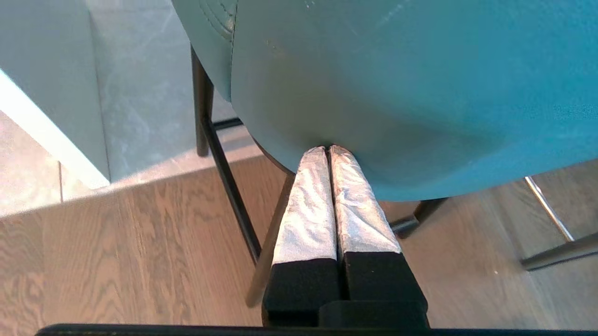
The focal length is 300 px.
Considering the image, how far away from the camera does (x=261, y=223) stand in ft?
2.42

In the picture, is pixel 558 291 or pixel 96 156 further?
pixel 558 291

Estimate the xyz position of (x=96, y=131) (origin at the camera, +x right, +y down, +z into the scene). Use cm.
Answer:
(-47.5, -9.5, 71.0)

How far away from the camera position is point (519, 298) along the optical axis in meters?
0.77

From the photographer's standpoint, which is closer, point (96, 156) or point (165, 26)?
point (96, 156)

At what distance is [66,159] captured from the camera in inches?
22.80

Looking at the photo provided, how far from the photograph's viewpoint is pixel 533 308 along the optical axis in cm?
75.9

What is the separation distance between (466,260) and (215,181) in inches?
27.03

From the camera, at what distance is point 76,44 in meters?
0.72

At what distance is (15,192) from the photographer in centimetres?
66.6

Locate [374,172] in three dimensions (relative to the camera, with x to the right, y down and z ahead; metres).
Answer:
(0.035, 0.000, 0.141)

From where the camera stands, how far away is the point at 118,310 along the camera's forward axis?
1.987ft

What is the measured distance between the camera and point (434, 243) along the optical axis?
806 mm

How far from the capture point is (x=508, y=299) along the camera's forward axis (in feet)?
2.50

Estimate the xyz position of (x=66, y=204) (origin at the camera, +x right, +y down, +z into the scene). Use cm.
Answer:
(-52.0, 7.2, 67.4)

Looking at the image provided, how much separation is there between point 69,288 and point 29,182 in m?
0.27

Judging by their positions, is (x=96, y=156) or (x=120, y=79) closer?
(x=96, y=156)

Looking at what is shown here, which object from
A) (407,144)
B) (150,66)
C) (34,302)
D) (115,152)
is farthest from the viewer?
(150,66)

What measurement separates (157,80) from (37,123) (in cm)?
43.7

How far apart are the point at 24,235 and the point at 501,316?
1.10m

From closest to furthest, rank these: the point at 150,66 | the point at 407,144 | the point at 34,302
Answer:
the point at 407,144, the point at 34,302, the point at 150,66

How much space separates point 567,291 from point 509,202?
26.0cm

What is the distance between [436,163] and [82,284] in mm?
735
